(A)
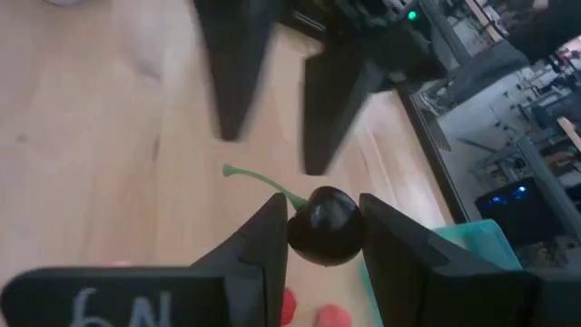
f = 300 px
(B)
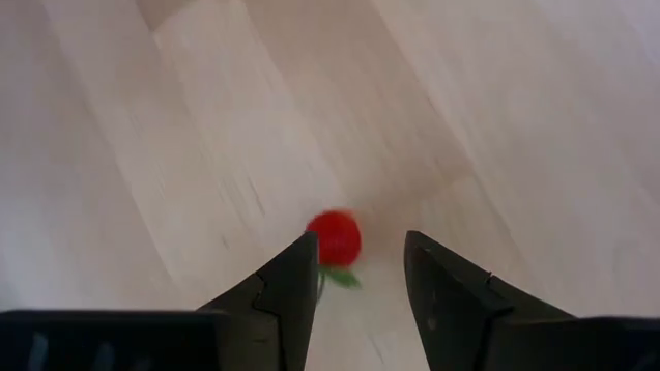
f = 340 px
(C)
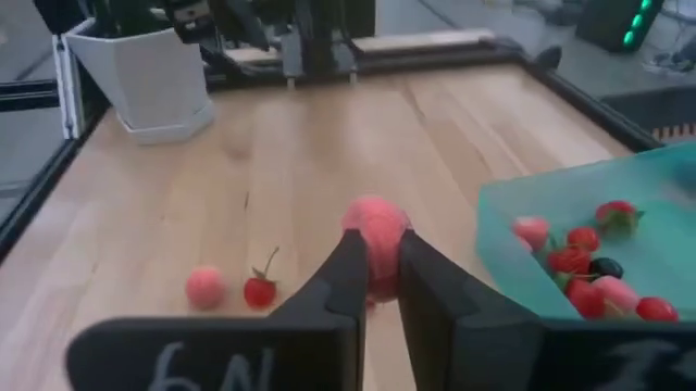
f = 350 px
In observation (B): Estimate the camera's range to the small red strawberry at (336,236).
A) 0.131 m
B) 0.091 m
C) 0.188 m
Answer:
A
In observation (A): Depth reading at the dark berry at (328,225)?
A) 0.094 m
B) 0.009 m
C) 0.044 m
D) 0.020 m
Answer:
A
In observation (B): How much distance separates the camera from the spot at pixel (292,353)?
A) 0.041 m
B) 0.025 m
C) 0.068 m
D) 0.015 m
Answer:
C
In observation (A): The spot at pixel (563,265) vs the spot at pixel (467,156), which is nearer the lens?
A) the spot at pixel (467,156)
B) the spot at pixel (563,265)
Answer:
B
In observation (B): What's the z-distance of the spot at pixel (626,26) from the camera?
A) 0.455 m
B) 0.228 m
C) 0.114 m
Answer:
C
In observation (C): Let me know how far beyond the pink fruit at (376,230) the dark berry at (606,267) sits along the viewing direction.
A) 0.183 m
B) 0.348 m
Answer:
A
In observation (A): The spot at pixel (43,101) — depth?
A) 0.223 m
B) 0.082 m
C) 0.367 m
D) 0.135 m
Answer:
A
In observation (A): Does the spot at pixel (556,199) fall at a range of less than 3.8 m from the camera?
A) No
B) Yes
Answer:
B
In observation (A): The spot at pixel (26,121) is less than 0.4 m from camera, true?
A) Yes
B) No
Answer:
A
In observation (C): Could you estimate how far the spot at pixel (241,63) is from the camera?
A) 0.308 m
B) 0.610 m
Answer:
B
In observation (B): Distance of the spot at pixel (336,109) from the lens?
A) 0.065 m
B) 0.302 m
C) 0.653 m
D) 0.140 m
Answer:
D
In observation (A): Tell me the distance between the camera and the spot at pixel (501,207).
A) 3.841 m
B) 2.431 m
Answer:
B
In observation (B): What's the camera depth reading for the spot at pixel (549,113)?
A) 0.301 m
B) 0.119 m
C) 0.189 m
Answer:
B
